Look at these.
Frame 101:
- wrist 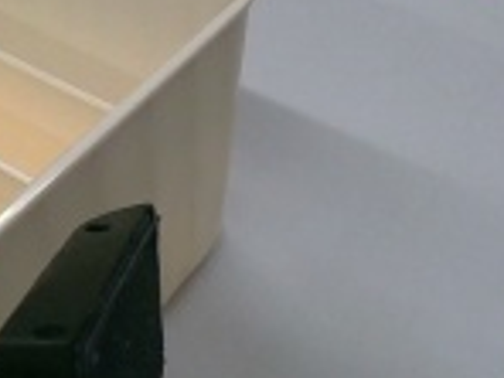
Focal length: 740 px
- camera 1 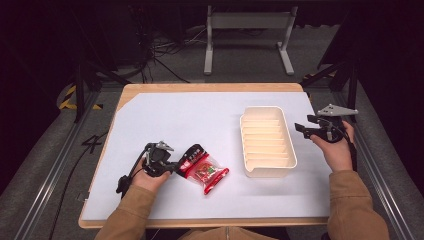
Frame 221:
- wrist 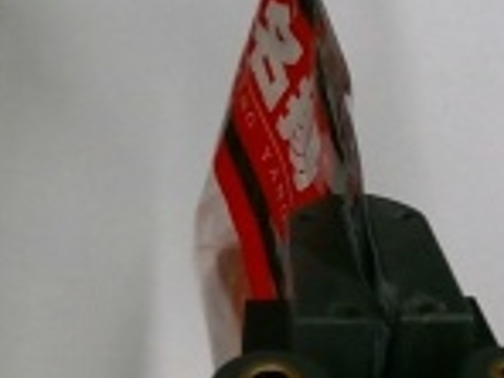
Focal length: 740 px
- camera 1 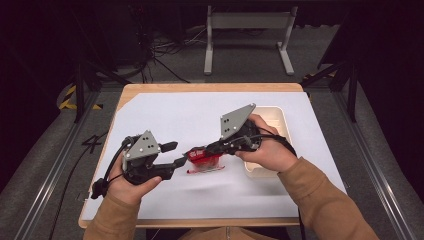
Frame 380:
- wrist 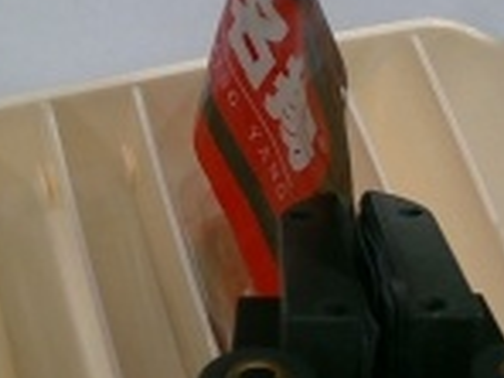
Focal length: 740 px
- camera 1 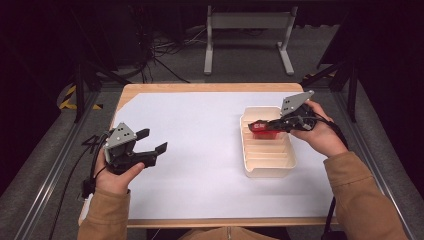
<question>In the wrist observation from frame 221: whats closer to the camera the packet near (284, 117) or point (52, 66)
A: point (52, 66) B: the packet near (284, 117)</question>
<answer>B: the packet near (284, 117)</answer>
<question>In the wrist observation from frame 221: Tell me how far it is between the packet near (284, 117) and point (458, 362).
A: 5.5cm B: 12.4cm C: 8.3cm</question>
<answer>A: 5.5cm</answer>
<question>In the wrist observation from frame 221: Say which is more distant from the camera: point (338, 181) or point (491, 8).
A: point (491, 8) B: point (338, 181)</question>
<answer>A: point (491, 8)</answer>
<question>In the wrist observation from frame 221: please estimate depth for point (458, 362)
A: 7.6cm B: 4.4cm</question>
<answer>A: 7.6cm</answer>
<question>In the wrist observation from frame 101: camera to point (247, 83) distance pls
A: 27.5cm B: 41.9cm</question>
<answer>A: 27.5cm</answer>
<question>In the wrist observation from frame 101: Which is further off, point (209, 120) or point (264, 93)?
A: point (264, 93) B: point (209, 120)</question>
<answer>A: point (264, 93)</answer>
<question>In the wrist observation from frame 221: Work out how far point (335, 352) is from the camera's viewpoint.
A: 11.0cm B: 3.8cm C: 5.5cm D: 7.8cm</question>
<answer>D: 7.8cm</answer>
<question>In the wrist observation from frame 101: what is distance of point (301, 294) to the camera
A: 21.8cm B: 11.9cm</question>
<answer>A: 21.8cm</answer>
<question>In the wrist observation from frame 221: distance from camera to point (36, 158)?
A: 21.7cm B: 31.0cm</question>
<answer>B: 31.0cm</answer>
